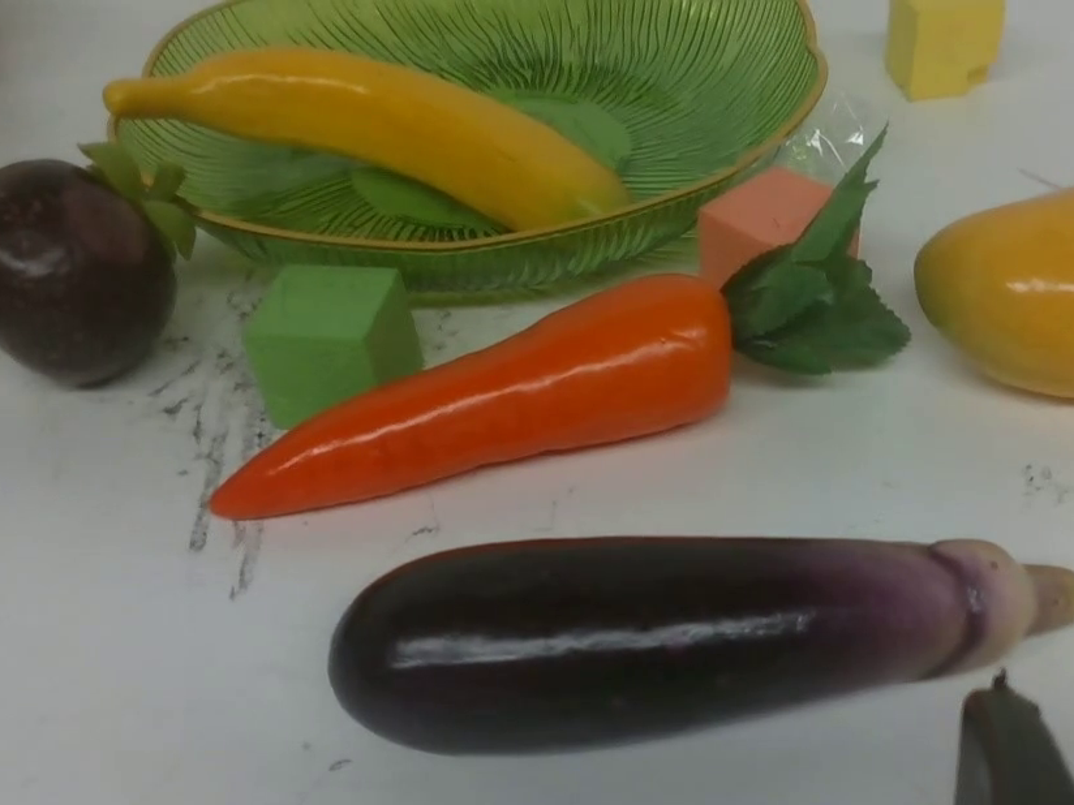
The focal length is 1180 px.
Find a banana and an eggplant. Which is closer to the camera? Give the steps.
Banana: at (314, 99), depth ≈ 38.8 cm
Eggplant: at (570, 642), depth ≈ 23.6 cm
Compare the depths: 23.6 < 38.8
Closer to the camera: eggplant
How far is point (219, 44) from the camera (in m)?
0.454
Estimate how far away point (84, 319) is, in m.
0.328
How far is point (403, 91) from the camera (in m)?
0.396
